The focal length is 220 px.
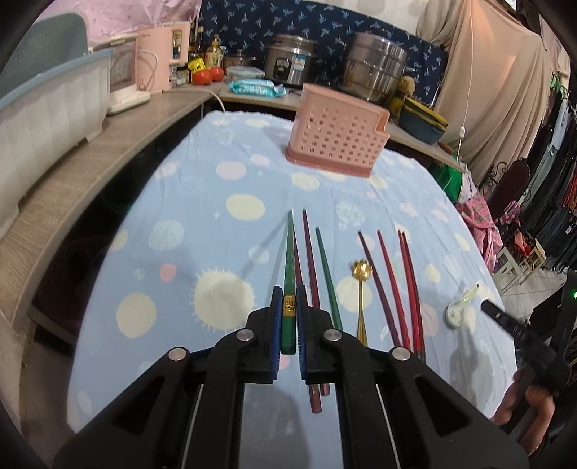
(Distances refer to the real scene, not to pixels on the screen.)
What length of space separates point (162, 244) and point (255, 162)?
0.214 meters

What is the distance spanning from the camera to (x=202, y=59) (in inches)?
30.24

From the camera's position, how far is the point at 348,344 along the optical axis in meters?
0.067

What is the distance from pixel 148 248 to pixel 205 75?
0.790 meters

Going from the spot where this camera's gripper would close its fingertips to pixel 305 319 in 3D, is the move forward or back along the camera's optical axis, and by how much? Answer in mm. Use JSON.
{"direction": "back", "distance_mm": 46}

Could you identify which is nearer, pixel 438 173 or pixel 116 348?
pixel 116 348

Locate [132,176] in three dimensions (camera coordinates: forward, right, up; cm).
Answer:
(38.1, -33.8, 12.5)

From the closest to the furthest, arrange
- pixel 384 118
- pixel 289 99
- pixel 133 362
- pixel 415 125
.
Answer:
pixel 133 362 < pixel 384 118 < pixel 289 99 < pixel 415 125

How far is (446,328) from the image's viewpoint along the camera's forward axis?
0.231 meters

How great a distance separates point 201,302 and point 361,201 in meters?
0.294

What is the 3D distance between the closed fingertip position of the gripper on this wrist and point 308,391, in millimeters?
112

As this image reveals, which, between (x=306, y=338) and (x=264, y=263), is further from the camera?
(x=264, y=263)

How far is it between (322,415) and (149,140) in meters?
0.466

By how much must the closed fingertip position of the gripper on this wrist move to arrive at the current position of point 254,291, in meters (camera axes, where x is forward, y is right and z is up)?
(0.089, -0.035, -0.024)

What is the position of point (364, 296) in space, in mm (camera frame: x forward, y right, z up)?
(244, 89, -74)

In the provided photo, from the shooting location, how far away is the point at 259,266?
24.0cm

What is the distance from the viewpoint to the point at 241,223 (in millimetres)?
275

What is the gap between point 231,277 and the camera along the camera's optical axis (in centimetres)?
22.2

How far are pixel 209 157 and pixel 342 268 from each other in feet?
0.930

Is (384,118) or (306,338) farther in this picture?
(384,118)

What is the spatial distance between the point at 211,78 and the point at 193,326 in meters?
0.898

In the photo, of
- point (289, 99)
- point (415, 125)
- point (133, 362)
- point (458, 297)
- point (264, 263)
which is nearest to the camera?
point (133, 362)

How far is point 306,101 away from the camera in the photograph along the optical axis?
0.323m

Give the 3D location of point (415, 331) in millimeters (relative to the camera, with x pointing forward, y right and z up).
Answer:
(219, 153, -118)

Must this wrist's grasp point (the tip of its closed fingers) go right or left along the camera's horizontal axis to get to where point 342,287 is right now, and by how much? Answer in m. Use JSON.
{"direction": "right", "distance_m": 0.062}

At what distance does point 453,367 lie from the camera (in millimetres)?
190

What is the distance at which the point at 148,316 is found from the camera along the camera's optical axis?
0.171 metres
